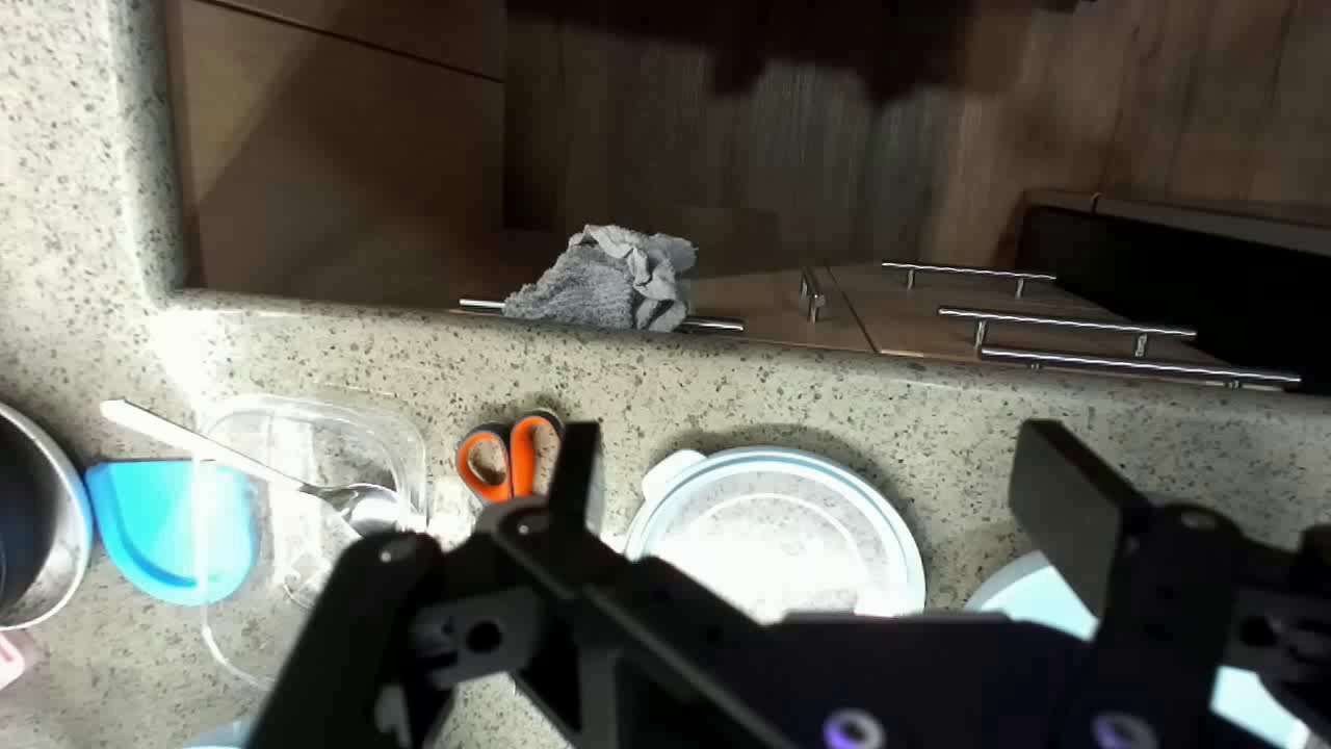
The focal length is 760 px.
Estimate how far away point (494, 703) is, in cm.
53.9
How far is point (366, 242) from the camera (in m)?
0.769
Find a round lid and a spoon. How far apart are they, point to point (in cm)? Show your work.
Round lid: at (774, 526), depth ≈ 47.5 cm
Spoon: at (367, 506), depth ≈ 50.5 cm
Gap across the image ≈ 26.5 cm
Depth gap = 50.5 - 47.5 = 3.0 cm
Straight-line distance = √(gap across the image² + depth gap²) = √(26.5² + 3.0²) = 26.7 cm
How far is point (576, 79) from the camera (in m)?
1.221
